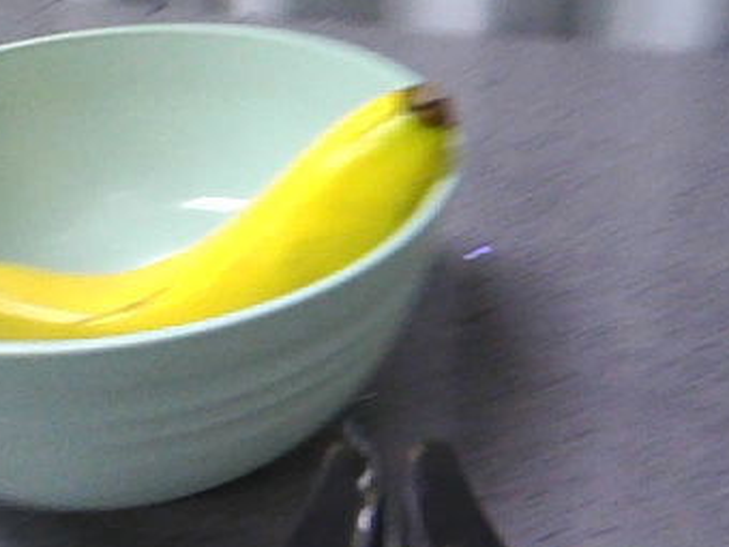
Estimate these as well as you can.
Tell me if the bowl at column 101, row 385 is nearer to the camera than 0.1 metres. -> No.
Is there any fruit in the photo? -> Yes, there is fruit in the photo.
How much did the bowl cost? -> Can't tell from the photo.
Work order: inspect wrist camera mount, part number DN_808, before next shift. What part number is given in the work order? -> The part number is DN_808.
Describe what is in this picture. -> A yellow banana rests in a pale green bowl on a dark greyish surface, with the dark tips of a gripper at the bottom edge.
